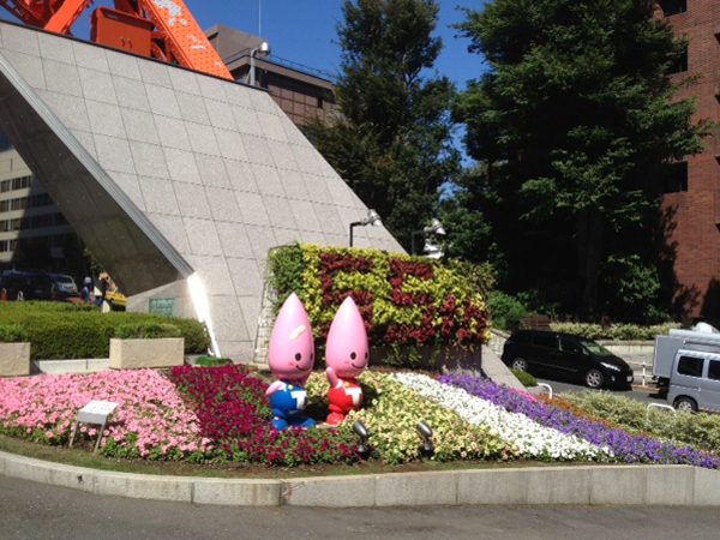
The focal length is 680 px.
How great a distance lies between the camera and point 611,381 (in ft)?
75.3

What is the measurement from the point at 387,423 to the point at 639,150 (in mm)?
23687

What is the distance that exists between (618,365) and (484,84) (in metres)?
15.3

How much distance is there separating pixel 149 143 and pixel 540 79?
1716 centimetres

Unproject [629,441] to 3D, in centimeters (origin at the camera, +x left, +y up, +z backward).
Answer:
(-428, -272, -1085)

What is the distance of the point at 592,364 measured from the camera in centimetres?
2333

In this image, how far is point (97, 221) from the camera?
1845 cm

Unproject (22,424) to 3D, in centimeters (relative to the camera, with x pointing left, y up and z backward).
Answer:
(426, -194, -862)

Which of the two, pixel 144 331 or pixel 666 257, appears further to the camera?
pixel 666 257

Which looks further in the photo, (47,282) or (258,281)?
(47,282)

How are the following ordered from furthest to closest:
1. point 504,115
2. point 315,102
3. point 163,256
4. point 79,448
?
point 315,102 → point 504,115 → point 163,256 → point 79,448

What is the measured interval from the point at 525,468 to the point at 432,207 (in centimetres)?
2721

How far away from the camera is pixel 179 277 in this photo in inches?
673

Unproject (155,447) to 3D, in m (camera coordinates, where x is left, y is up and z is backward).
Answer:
(2.39, -2.07, -7.98)

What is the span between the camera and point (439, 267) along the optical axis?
51.5 ft

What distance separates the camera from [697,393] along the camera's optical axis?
60.3 ft

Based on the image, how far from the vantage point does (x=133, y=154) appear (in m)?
18.6

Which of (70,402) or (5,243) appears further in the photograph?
(5,243)

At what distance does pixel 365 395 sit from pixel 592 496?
380 centimetres

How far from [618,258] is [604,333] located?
344 centimetres

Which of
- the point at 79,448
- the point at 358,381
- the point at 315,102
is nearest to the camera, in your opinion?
the point at 79,448

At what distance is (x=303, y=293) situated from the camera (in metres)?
13.6

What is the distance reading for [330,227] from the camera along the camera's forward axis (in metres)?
21.1
